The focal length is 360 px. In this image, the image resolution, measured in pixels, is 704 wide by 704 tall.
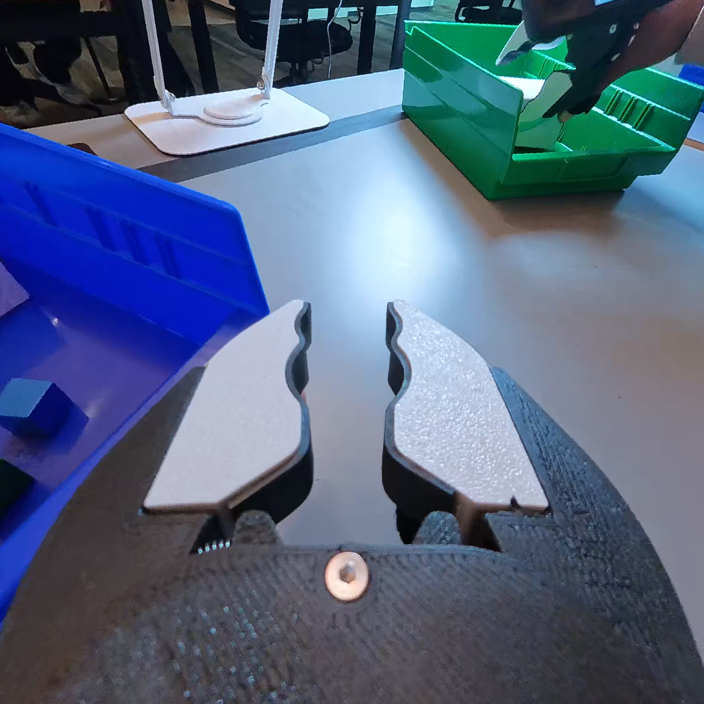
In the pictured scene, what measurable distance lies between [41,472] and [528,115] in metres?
0.516

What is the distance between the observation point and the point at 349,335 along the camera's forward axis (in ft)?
0.809

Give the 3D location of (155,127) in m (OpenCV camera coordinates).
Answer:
(-0.235, -0.270, 0.410)

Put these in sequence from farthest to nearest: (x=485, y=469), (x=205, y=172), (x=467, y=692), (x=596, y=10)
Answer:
(x=205, y=172) > (x=596, y=10) > (x=485, y=469) > (x=467, y=692)

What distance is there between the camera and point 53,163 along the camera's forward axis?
0.573ft

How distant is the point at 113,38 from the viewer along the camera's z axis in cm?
251.2

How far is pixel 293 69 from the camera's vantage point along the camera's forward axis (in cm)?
201.6

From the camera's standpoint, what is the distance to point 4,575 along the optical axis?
0.111 metres

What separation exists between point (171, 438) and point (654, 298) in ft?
1.203

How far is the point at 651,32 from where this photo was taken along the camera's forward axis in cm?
28.3

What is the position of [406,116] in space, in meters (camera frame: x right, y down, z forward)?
(0.079, -0.348, 0.507)

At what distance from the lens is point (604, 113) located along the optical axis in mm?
408

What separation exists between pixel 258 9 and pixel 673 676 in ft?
6.977

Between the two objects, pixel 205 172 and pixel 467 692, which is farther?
pixel 205 172

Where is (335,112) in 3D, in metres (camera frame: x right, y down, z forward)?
(-0.024, -0.348, 0.496)

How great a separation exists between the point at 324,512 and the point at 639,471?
0.173 metres

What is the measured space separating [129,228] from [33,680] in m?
0.189

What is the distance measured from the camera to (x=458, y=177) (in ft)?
1.322

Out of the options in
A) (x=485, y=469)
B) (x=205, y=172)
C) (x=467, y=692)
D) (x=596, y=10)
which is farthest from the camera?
(x=205, y=172)

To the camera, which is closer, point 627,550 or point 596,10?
point 627,550

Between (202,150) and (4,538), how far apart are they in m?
0.381

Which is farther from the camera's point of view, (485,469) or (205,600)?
(485,469)

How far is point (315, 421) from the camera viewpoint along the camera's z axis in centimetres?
20.6
